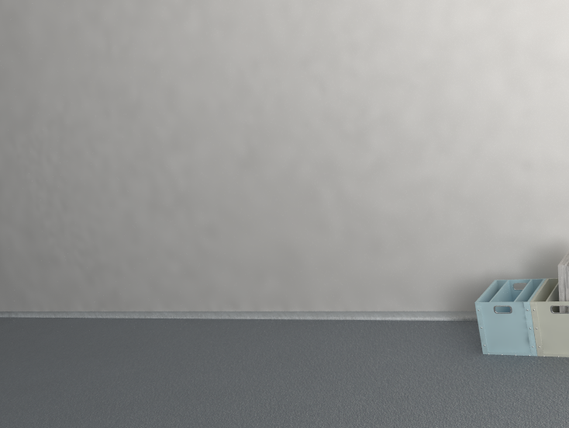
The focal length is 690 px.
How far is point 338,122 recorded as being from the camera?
2894 mm

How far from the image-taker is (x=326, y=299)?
10.3 ft

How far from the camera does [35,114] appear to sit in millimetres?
3914

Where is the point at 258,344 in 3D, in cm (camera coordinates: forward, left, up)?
(300, 11, -57)

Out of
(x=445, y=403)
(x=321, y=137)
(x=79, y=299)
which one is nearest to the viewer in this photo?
(x=445, y=403)

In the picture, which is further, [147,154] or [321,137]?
[147,154]

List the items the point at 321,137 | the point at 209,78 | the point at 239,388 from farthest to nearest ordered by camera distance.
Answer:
1. the point at 209,78
2. the point at 321,137
3. the point at 239,388

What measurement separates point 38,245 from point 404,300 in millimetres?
2406

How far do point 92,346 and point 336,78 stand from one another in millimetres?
1828

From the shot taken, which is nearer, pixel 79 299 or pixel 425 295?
pixel 425 295

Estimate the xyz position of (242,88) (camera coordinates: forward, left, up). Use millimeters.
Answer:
(3110, 190, 560)

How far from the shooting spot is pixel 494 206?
263 cm

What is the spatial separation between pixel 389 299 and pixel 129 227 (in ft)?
5.03

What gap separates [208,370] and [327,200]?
89 cm

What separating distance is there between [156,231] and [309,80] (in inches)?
48.7

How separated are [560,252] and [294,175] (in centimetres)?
114

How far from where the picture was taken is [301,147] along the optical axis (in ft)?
9.91

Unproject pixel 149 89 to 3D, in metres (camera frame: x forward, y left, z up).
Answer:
(3.41, 0.67, 0.61)

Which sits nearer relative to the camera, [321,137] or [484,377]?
[484,377]

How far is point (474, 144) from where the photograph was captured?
8.57 ft

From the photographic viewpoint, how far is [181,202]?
348cm

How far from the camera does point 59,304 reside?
13.9 feet

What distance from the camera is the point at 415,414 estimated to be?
2.09 metres
